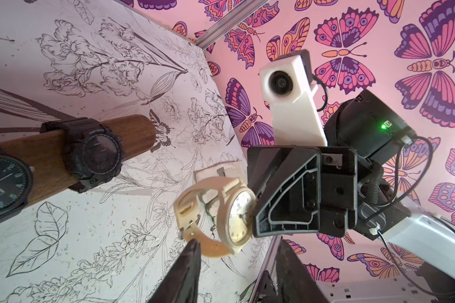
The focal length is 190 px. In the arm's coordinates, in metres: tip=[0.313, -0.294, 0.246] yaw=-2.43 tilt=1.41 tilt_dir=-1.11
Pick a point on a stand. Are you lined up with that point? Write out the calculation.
Stand: at (48, 153)
Spot straight below the gripper: (36, 302)
Offset right in the image: about -0.076 m (measured parallel to the ground, though from here the point appears right of the landing spot)
Offset up in the image: about 0.077 m
Image right, in the arm's axes = (cos(yaw), sin(yaw)) = (cos(-2.43), sin(-2.43)) = (-0.757, -0.653)
Image up, in the arm's axes = (-sin(yaw), cos(yaw)) = (0.653, -0.757)
Move = offset right * image right + offset up * image up = -0.076 * (-0.757, -0.653) + 0.077 * (0.653, -0.757) = (0.108, -0.009) m
Target = tip + move = (0.313, -0.294) + (0.108, -0.009) = (0.421, -0.303) m
Distance to move = sqrt(0.108^2 + (-0.009)^2) = 0.108 m
Lined up (within 0.02 m)? 0.108 >= 0.02, so no
